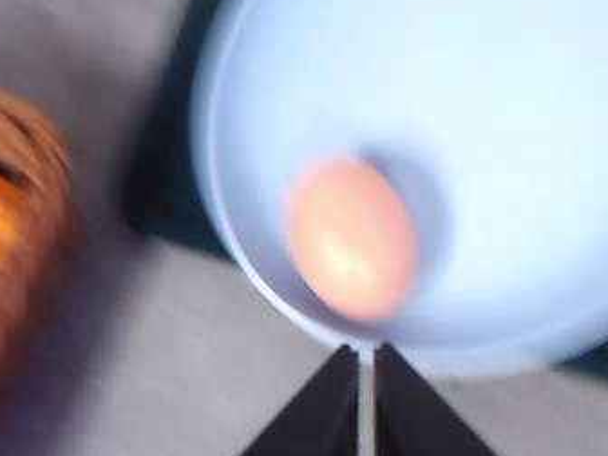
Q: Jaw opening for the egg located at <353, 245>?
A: Somewhere near 4.3 centimeters.
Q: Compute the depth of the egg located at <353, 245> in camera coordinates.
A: The camera is 27.4 centimeters from the egg located at <353, 245>.
